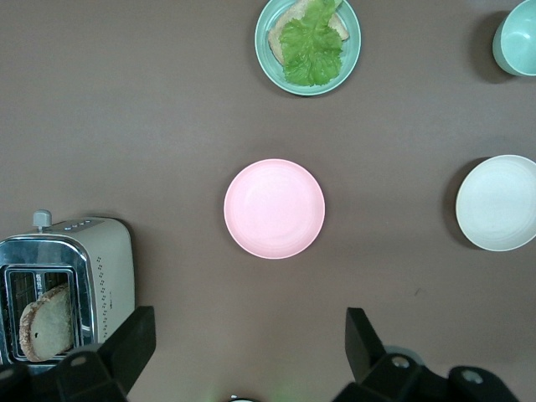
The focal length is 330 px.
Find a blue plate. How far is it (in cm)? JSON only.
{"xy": [348, 45], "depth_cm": 61.2}
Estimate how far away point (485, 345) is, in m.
0.726
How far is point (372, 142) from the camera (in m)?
0.655
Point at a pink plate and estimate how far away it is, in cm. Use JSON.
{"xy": [274, 208], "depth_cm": 66.6}
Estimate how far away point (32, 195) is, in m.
0.652
